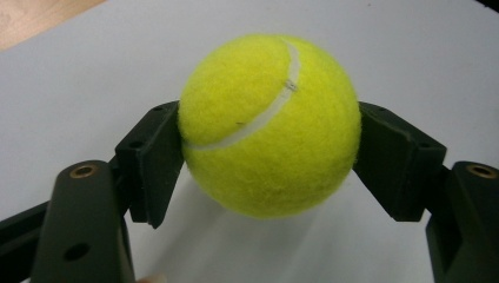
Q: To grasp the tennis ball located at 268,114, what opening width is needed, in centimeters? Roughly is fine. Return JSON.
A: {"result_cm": 7}
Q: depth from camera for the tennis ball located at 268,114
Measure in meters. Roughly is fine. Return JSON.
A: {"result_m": 0.08}
